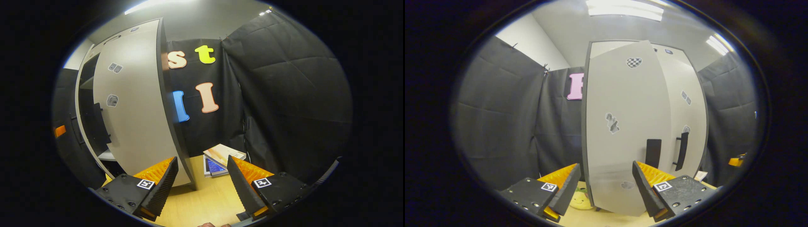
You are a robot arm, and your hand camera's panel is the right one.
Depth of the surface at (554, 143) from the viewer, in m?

It's 0.811 m away.

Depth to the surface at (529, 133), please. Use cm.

Looks like 73.8 cm.

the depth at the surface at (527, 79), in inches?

Close to 28.4 in.

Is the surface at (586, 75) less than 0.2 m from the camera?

no

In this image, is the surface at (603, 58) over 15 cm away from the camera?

yes

